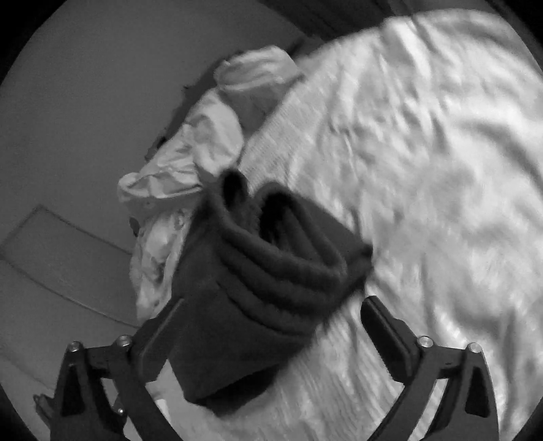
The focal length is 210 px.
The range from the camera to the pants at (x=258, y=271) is 14.9 centimeters.
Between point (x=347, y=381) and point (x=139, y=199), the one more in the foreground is point (x=347, y=381).
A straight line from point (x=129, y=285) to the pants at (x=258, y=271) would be 212.9 centimeters long.
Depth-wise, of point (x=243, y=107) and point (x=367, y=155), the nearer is point (x=367, y=155).
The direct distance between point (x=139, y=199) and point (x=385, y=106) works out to 69.9 centimeters.
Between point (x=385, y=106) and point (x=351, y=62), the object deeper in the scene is point (x=351, y=62).
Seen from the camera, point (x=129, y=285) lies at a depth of 166.2 centimeters.
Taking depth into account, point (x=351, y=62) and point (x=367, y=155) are 26.3 centimeters apart.
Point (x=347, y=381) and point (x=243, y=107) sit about 70.1 centimeters from each other.
